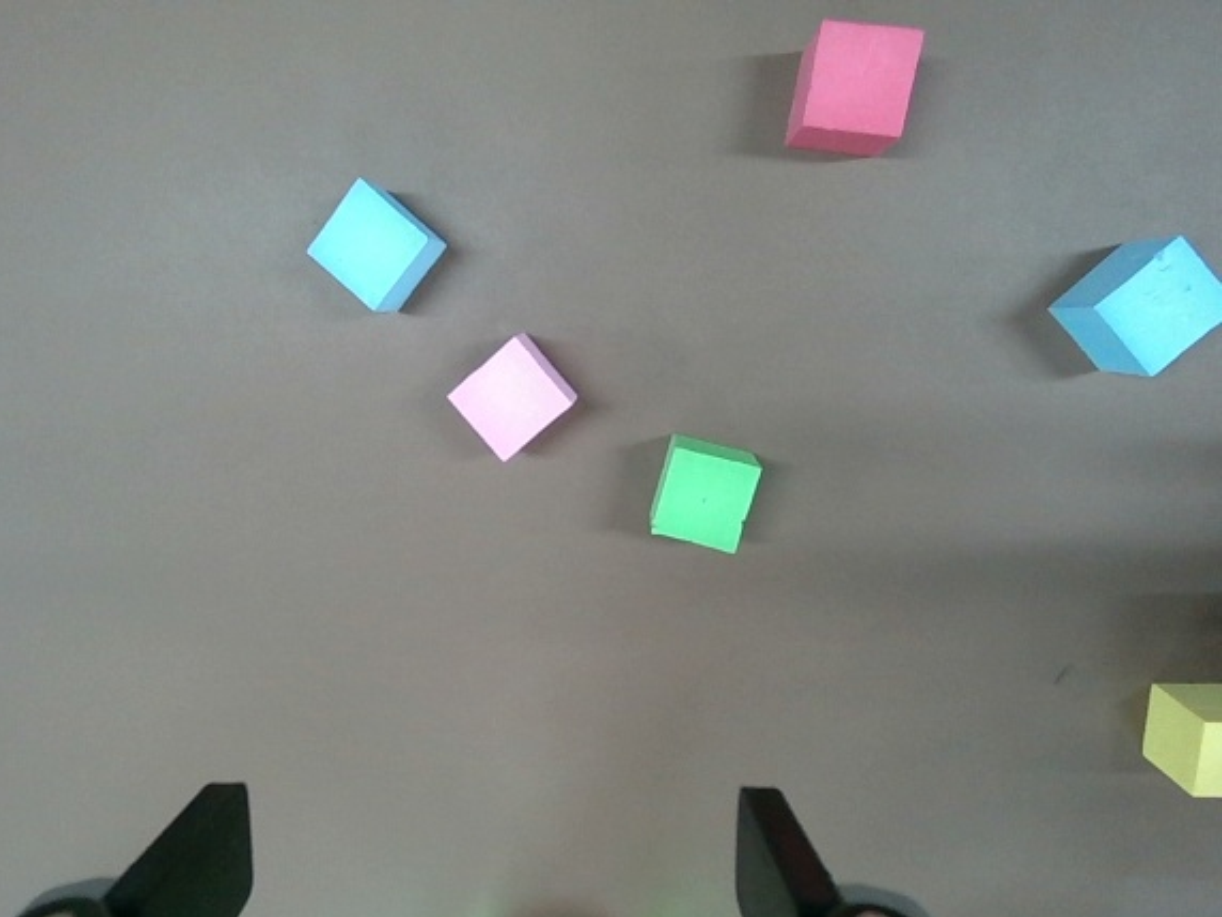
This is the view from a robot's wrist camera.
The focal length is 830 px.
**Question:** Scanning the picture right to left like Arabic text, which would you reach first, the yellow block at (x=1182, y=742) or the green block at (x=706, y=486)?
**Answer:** The yellow block

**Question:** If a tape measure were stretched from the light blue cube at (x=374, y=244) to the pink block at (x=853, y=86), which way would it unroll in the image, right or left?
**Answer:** Right

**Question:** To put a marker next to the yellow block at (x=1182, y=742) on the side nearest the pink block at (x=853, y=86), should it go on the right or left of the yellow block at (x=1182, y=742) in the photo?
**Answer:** Left

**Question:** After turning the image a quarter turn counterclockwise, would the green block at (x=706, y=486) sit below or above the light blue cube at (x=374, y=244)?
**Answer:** Above

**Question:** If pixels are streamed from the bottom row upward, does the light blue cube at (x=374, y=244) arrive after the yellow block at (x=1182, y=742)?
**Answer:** Yes

